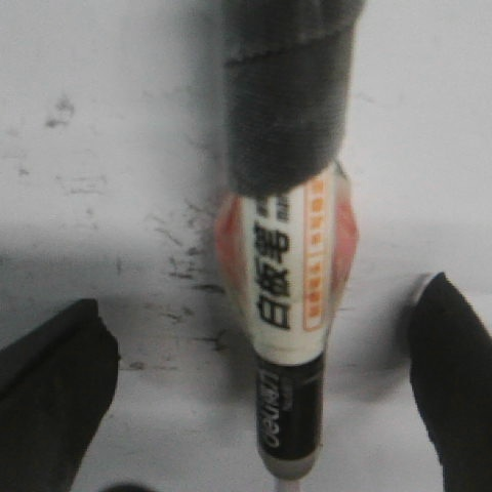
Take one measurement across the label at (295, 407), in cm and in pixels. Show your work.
True size ≈ 1.3 cm
Opposite edges: (257, 407), (321, 407)
Size in pixels = 321 - 257 = 64 px
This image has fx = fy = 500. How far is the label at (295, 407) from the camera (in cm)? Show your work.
Depth = focal length × true size / size in pixels = 500 × 1.3 / 64 = 10.2 cm
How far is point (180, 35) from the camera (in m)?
0.091
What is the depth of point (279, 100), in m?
0.072
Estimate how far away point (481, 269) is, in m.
0.116
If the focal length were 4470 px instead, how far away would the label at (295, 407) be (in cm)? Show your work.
Depth = focal length × true size / size in pixels = 4470 × 1.3 / 64 = 90.8 cm
